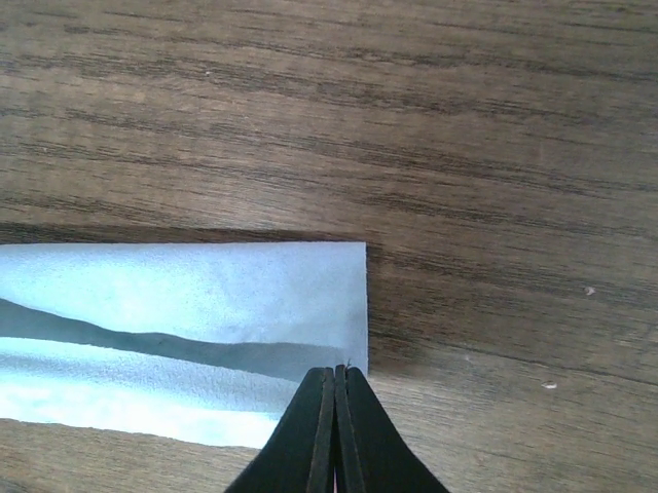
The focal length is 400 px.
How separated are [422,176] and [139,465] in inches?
5.15

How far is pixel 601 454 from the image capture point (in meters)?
0.108

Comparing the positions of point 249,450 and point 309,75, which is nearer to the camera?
point 309,75

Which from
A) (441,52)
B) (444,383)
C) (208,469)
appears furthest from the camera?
(208,469)

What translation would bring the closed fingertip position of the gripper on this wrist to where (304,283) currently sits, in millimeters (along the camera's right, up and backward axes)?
(-7, 25, -10)

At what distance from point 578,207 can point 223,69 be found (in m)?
0.091

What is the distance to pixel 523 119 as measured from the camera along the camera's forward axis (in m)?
0.090

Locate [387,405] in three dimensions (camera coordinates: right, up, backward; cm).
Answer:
(1.7, -4.5, -11.4)

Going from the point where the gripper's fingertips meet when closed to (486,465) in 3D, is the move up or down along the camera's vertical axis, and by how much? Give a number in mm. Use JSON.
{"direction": "down", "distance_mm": 28}

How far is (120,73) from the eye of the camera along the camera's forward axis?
10.1 cm

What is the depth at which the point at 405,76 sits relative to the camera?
92mm

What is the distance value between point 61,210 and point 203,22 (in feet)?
0.217

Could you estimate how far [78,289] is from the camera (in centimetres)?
11.3

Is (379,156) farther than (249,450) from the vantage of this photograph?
No

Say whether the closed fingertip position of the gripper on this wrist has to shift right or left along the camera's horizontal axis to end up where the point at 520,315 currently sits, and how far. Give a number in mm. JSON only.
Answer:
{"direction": "right", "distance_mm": 48}

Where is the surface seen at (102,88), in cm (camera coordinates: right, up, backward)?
(-5.8, 4.1, -10.3)

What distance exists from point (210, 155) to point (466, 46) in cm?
6.6

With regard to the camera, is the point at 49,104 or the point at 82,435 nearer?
the point at 49,104

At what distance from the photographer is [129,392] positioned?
0.118 meters

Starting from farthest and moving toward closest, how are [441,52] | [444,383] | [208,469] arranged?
1. [208,469]
2. [444,383]
3. [441,52]

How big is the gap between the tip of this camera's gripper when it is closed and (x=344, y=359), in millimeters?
14

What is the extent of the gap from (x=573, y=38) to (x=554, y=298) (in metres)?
0.059

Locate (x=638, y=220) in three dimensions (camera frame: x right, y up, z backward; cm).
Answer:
(7.2, 0.6, -9.2)

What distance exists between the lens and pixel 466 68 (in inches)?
3.52

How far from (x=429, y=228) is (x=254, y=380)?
0.063 m

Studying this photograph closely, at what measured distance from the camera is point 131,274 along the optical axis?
0.110 meters

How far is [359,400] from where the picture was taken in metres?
0.074
